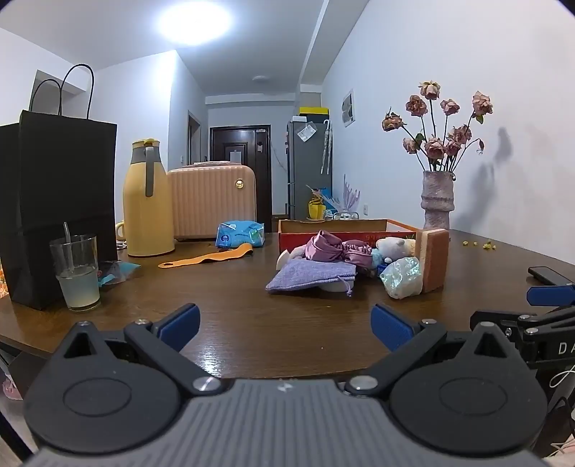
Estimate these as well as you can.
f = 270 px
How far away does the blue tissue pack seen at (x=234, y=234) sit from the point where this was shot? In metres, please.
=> 0.735 metres
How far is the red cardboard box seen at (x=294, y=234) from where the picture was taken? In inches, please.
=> 21.9 inches
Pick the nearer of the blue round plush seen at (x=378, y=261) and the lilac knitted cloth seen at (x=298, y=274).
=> The lilac knitted cloth
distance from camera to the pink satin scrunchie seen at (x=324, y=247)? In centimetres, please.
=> 43.5 centimetres
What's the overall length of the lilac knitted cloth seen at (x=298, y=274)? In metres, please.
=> 0.127 metres
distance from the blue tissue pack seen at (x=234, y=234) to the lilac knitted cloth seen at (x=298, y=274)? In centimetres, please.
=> 37.2 centimetres
